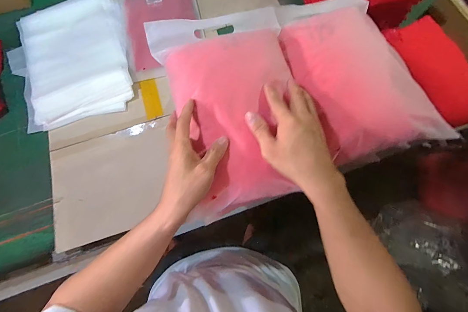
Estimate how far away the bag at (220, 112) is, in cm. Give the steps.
Opposite edges: (210, 19), (250, 206)
Physical size: about 30.6 cm
Size in the image = sqrt((250 - 210)^2 + (206 - 19)^2) = 191 px
Focal length: about 240 px
Depth = focal length * physical size / size in the image = 240 * 30.6 / 191 = 38.5 cm
